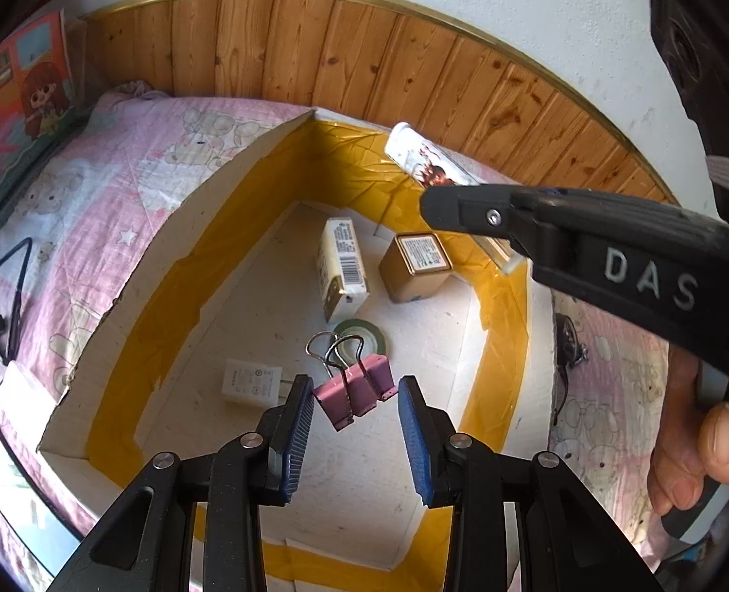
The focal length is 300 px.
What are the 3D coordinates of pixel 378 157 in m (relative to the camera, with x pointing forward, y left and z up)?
(0.242, -0.013, 0.121)

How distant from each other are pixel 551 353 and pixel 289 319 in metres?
0.201

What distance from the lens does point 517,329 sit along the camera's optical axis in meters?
0.204

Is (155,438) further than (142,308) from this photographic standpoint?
Yes

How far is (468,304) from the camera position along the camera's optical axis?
309mm

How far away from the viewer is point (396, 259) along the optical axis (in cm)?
26.3

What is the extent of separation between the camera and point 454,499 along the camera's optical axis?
0.205 ft

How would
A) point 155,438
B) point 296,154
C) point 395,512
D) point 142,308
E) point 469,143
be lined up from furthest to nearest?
point 469,143, point 296,154, point 395,512, point 155,438, point 142,308

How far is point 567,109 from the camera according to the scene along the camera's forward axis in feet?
1.158

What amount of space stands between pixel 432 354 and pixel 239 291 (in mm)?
183

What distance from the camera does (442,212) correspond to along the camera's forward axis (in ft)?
0.363

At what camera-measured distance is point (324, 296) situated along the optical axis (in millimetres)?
249

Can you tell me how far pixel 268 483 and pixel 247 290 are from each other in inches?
8.26

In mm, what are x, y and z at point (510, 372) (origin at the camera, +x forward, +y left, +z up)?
(188, -103, -53)

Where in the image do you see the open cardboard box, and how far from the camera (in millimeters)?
[129, 295], 113 millimeters

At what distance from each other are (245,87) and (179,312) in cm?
43.5

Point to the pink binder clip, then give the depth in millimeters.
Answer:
[355,390], 122 millimeters

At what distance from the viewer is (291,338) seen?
0.791ft

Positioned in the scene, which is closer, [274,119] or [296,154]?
[296,154]
